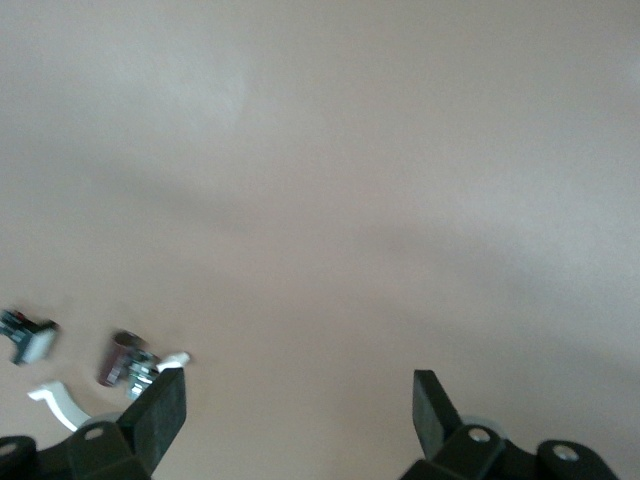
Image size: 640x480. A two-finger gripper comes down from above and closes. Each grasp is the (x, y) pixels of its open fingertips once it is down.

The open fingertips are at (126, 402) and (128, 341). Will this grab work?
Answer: No

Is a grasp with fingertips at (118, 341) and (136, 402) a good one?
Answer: No

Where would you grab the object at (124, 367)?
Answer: [[105, 338], [153, 384]]

